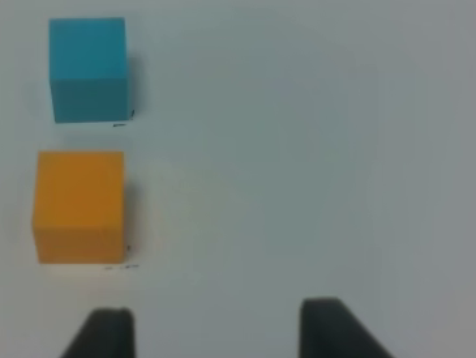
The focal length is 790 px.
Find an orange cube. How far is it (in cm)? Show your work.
Location: (78, 203)
Edge pixels: (78, 152), (78, 261)
Span in the image = 261 - 152 = 109 px
Real span ≈ 5.3 cm
Distance = focal length · real span / span in the image = 790 · 5.3 / 109 = 38.4 cm
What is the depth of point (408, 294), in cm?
39.1
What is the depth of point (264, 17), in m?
0.491
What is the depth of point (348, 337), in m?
0.102
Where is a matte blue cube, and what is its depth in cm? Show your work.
Location: (86, 48)
Edge pixels: (89, 18), (89, 120)
Span in the image = 120 - 18 = 102 px
Real span ≈ 5.5 cm
Distance = focal length · real span / span in the image = 790 · 5.5 / 102 = 42.6 cm
